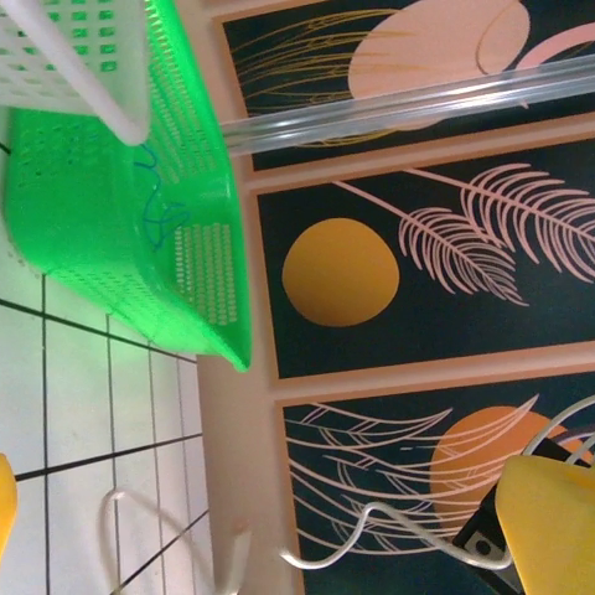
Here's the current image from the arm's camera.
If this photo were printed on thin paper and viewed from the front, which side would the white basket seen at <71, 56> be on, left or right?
left
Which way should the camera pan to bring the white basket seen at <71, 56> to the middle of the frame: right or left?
left
